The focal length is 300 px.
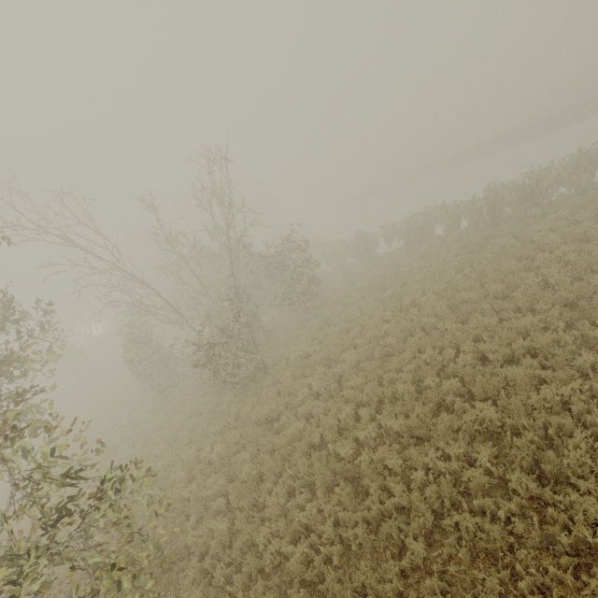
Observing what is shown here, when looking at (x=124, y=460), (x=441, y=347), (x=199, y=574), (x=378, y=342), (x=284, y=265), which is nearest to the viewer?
(x=199, y=574)

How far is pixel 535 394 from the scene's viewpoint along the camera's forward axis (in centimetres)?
673

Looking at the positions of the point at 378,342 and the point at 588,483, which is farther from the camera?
the point at 378,342

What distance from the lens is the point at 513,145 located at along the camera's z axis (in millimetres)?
33219

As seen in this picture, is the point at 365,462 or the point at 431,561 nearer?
the point at 431,561

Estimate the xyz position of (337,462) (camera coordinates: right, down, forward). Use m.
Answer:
(1.04, 4.38, 8.03)

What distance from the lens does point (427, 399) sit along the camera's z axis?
8102 millimetres

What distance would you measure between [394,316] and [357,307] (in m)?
3.59

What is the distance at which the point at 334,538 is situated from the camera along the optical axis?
6457mm

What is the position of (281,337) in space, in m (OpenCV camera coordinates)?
(-0.92, 2.07, 15.95)

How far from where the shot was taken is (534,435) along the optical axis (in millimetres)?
6223

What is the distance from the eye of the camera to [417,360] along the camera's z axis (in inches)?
374

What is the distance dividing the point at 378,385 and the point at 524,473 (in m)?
4.58

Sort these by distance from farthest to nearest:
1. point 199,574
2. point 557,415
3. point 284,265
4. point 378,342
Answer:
point 284,265 > point 378,342 > point 199,574 > point 557,415

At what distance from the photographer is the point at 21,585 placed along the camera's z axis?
10.2 ft

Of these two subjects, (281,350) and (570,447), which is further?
(281,350)

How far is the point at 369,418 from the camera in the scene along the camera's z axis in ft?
28.3

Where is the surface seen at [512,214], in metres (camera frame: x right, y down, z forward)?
(11.26, -4.46, 15.77)

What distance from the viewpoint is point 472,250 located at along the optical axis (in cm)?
1487
